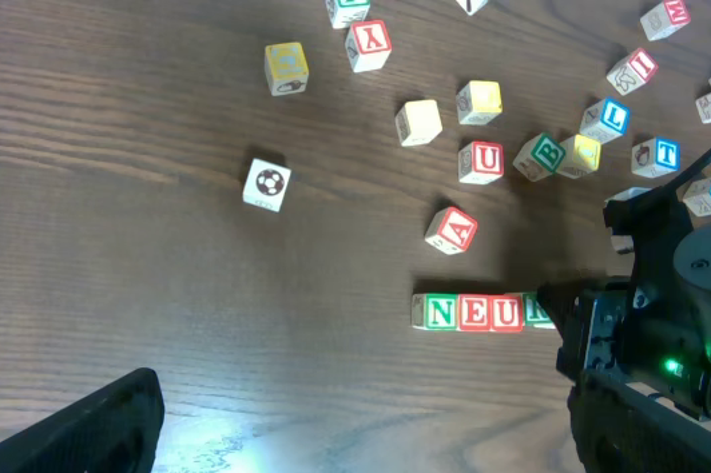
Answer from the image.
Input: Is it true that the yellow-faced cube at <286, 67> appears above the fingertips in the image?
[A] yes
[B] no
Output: A
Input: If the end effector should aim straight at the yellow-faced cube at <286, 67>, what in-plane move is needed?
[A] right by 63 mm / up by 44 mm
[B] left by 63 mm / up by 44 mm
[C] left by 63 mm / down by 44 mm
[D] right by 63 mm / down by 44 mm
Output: B
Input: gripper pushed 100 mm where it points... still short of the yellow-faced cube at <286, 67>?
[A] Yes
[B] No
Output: A
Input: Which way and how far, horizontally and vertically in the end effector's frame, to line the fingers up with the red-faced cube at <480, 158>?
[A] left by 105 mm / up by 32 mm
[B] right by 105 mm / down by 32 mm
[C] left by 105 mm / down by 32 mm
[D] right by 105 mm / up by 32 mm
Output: B
